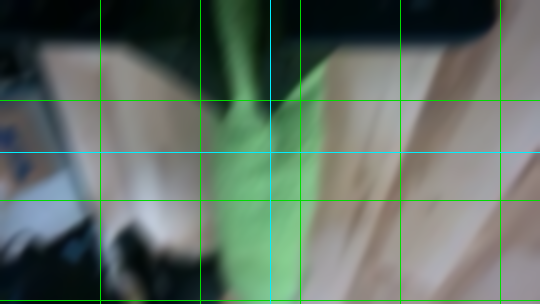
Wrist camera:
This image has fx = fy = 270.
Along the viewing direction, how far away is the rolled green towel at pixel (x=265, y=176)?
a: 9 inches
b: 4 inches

b: 4 inches

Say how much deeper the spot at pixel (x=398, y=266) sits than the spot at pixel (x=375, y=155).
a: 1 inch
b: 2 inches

a: 1 inch

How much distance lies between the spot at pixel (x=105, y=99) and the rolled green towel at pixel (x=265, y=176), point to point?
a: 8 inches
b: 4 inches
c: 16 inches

a: 8 inches

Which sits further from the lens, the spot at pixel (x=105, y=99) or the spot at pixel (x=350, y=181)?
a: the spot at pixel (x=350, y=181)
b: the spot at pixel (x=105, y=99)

b: the spot at pixel (x=105, y=99)

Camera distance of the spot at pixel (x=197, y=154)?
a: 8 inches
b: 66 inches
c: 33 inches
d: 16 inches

a: 8 inches

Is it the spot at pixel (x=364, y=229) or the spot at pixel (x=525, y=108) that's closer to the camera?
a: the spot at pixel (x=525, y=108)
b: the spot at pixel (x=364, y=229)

a: the spot at pixel (x=525, y=108)

